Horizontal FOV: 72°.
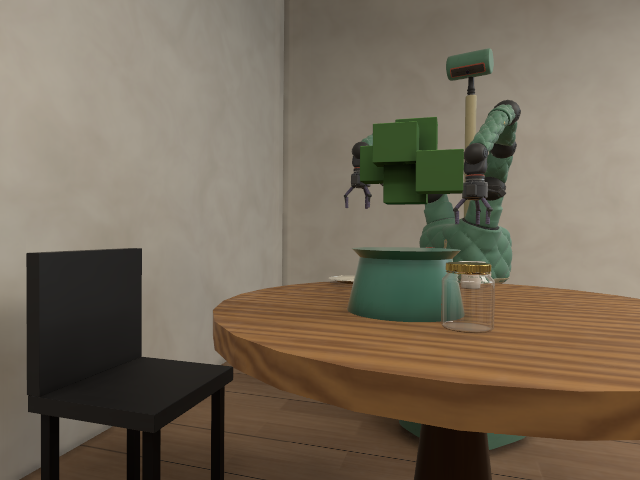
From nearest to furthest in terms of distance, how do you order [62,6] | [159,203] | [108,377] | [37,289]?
1. [37,289]
2. [108,377]
3. [62,6]
4. [159,203]

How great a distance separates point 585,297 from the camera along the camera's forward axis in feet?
4.319

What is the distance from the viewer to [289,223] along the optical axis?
4261 mm

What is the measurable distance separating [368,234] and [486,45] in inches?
74.94

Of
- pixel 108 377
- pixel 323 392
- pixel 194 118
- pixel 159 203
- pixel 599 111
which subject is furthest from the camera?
pixel 599 111

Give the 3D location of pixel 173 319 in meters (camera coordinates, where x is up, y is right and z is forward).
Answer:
(-0.477, -0.878, 2.618)

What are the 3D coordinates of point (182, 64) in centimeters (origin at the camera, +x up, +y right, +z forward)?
(107.2, -84.0, 266.7)

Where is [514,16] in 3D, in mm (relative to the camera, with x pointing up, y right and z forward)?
(1871, 1628, 3656)

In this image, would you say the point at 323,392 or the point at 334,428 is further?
the point at 334,428

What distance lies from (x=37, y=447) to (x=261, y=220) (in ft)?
7.763

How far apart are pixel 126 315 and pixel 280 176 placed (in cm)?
277.4

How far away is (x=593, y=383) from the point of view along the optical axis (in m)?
0.556

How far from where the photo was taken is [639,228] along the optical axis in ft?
11.221

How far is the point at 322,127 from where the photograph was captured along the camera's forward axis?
13.616 feet

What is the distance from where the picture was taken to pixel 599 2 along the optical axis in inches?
136.86

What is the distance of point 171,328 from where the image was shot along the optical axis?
2.600 metres

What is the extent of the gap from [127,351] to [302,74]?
3.314 meters

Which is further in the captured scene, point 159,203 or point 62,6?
point 159,203

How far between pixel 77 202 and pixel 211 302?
4.237ft

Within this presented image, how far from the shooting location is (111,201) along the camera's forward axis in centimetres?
212.7

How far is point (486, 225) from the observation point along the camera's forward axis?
1.933 meters

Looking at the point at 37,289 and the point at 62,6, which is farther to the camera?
the point at 62,6

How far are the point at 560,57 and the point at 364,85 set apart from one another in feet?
5.317
